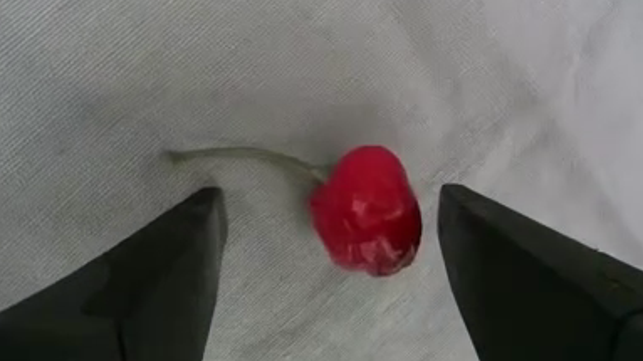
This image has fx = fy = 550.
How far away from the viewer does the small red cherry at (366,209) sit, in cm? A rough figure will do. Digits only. 10
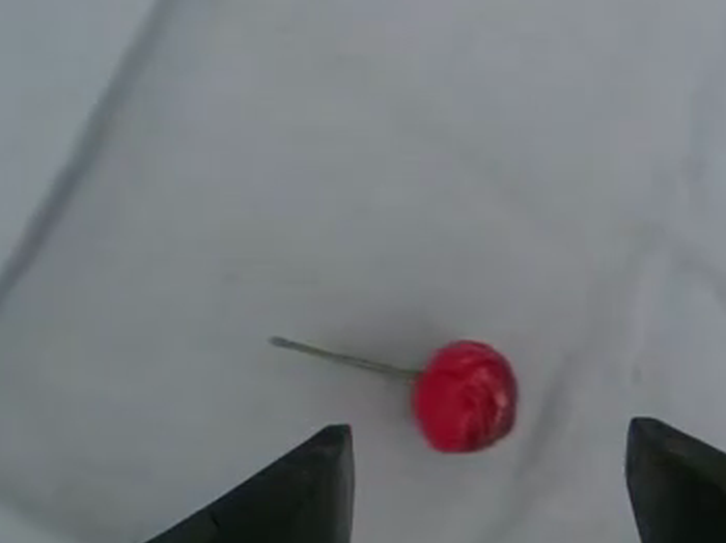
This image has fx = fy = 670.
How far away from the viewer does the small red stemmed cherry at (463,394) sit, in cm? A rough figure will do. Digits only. 14
